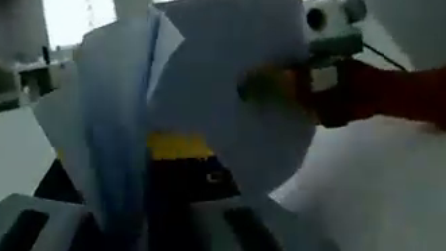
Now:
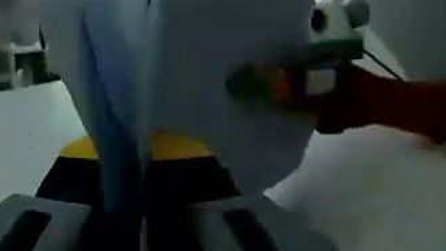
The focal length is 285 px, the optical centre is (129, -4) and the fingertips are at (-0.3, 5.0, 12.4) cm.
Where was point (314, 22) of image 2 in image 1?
[312, 22]
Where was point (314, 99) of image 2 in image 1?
[317, 95]
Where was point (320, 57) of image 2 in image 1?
[320, 55]
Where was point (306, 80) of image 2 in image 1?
[310, 78]
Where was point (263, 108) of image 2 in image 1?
[271, 109]
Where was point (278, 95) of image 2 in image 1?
[286, 94]
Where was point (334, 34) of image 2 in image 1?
[333, 31]
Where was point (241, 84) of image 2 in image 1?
[250, 88]
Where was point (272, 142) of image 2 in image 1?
[279, 141]
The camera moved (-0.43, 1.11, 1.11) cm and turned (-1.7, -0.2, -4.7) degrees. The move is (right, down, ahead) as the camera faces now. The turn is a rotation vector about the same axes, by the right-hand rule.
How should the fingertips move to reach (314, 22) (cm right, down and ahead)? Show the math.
Match in image 1: (312, 22)
Lens distortion: too large to triangulate
Depth by eye ~ 27.2 cm
Right of the camera ~ 20.8 cm
Down from the camera ~ 2.9 cm
From the fingertips = (right, down, depth) - fingertips = (20.8, 2.9, 27.2) - (-0.3, 5.0, 12.4) = (21.1, -2.1, 14.8) cm
Is that point where the fingertips would close? no
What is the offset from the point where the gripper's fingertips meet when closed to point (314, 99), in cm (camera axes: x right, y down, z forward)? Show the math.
Match in image 1: (317, 95)
Lens distortion: too large to triangulate
Depth by eye ~ 21.6 cm
Right of the camera ~ 17.5 cm
Down from the camera ~ 9.7 cm
From the fingertips = (right, down, depth) - fingertips = (17.5, 9.7, 21.6) - (-0.3, 5.0, 12.4) = (17.8, 4.7, 9.2) cm
Is that point where the fingertips would close? no
